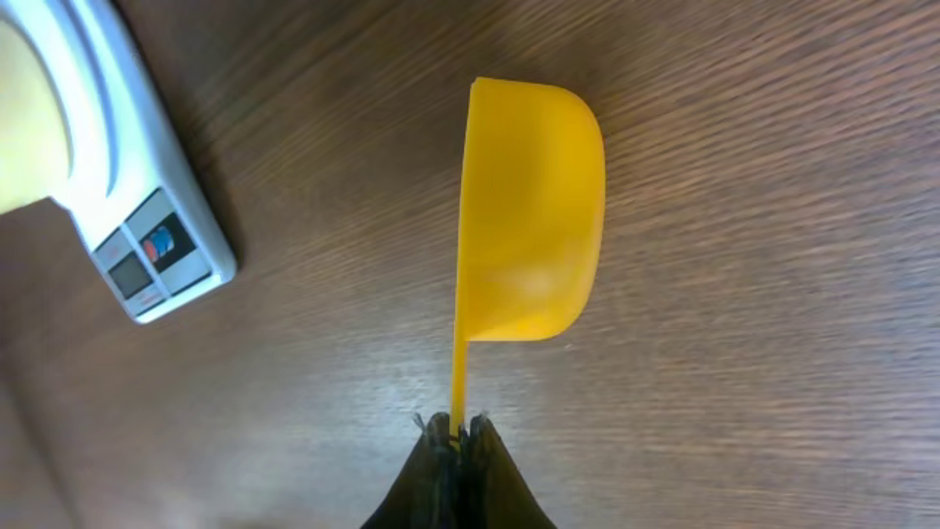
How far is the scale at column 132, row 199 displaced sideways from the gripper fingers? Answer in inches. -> left by 7.9
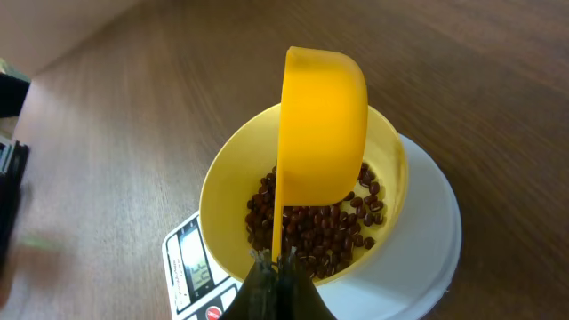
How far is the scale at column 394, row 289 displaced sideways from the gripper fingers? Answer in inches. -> right by 2.4
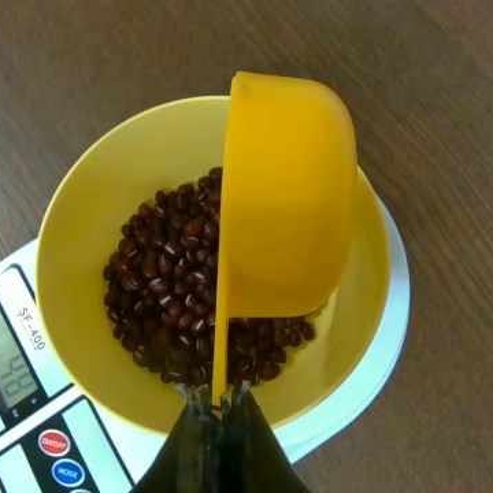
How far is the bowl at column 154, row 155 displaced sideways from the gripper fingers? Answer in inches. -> left by 1.2
